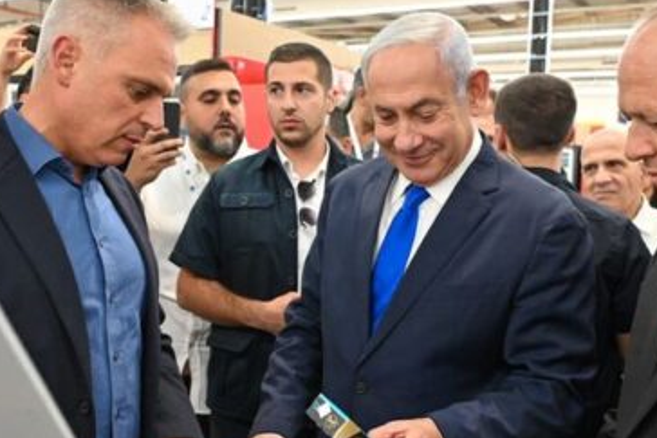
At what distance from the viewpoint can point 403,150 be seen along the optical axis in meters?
1.86

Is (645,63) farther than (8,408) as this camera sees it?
Yes

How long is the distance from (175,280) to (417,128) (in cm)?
166

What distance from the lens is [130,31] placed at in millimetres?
1581

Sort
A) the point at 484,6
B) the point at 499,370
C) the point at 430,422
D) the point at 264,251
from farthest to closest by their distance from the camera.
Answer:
the point at 484,6 → the point at 264,251 → the point at 499,370 → the point at 430,422

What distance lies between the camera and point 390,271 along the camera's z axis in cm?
189

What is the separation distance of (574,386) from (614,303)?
2.45 feet

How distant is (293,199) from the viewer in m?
2.95

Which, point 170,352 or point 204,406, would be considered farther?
point 204,406

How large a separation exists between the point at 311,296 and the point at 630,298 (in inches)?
37.1

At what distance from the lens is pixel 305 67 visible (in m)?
3.35

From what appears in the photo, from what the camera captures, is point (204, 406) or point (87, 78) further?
point (204, 406)

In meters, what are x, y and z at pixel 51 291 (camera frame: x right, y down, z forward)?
(-0.48, 0.12, 1.42)

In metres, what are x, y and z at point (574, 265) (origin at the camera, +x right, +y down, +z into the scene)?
(0.51, 0.10, 1.78)

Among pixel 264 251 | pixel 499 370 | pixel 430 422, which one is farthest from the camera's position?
pixel 264 251

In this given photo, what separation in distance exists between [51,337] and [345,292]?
27.8 inches

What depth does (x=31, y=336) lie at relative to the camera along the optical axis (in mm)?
1407

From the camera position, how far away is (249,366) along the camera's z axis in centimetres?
290

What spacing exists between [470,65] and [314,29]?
17399 mm

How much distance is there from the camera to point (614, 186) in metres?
3.52

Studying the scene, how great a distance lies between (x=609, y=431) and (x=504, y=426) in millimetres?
373

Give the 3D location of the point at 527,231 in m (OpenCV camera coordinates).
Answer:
(0.41, 0.03, 1.78)

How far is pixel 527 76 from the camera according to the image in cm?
293
